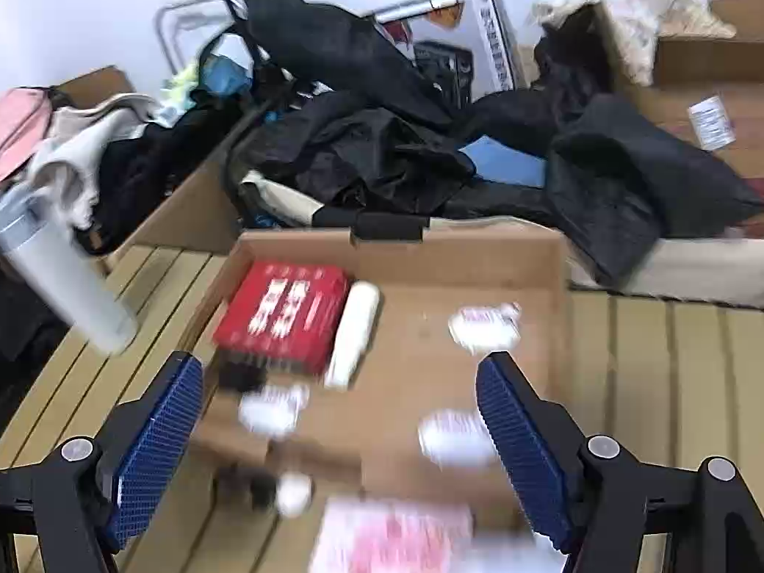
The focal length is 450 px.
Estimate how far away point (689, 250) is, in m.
0.335
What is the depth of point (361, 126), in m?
0.535
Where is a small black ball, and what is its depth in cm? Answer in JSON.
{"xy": [239, 376], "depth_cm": 39.4}
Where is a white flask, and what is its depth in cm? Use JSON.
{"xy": [59, 275], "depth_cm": 40.6}
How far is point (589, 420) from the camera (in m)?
0.288
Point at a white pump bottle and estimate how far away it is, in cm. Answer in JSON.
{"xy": [352, 341], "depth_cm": 38.2}
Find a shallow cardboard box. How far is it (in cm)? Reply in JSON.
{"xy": [547, 253], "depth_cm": 35.3}
